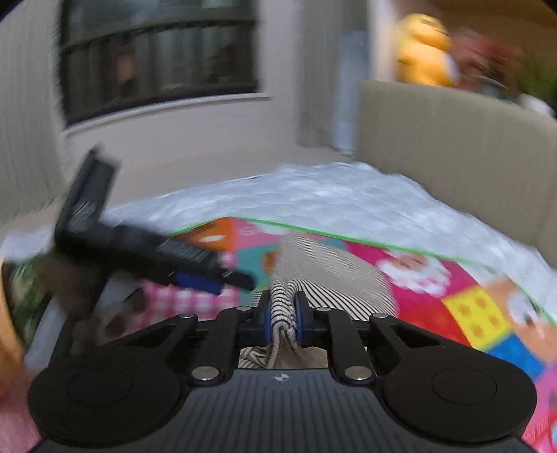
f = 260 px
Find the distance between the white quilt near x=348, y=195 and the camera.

Roughly 66.5cm.

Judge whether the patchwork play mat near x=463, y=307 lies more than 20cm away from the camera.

yes

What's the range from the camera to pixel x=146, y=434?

Close to 3.2cm.

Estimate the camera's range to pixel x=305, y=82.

Depth: 147.2cm.

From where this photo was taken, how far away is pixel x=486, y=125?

Depth: 47.4cm.

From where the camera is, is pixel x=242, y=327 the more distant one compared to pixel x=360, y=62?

no

